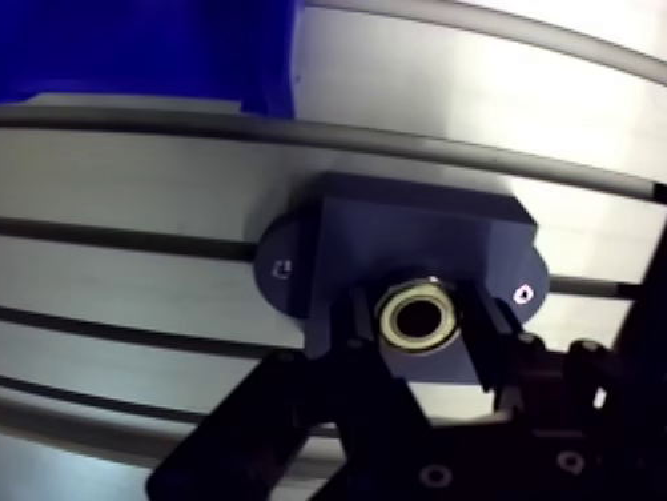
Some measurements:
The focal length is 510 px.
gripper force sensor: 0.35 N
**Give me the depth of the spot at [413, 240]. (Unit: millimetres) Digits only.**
172

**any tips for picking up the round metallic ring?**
grip its sides gently and lift straight up

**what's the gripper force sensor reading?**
0.35 N

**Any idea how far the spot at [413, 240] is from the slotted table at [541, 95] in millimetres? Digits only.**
72

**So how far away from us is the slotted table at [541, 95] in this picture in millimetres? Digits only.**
169

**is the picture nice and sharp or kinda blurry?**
kinda blurry

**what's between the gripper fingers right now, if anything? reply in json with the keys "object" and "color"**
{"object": "round ring-shaped part with a dark hole", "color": "pale gold"}

